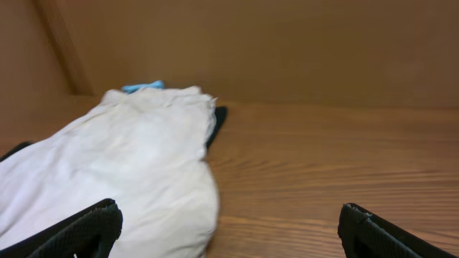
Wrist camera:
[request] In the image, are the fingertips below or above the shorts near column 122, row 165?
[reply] below
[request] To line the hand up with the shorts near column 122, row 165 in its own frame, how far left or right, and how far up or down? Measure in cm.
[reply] left 15.4 cm; down 12.0 cm
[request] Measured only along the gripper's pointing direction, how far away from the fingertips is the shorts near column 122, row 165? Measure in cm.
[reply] 20.6 cm
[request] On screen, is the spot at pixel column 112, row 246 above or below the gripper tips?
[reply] below
